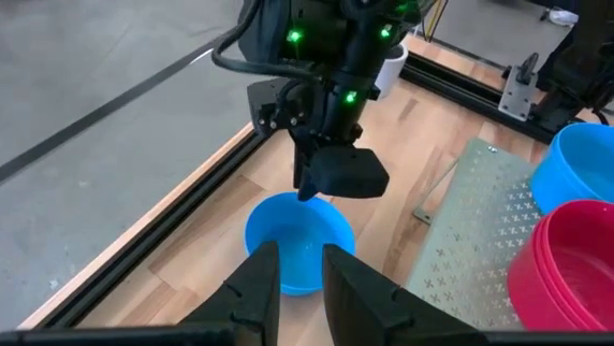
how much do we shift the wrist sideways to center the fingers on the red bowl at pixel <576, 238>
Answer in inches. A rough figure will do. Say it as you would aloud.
right by nine inches

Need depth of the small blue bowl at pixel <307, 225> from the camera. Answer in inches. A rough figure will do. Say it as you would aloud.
sixteen inches

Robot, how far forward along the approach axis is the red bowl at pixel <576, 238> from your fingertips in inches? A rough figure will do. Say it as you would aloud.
five inches

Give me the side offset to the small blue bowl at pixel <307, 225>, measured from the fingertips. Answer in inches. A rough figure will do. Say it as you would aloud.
right by one inch

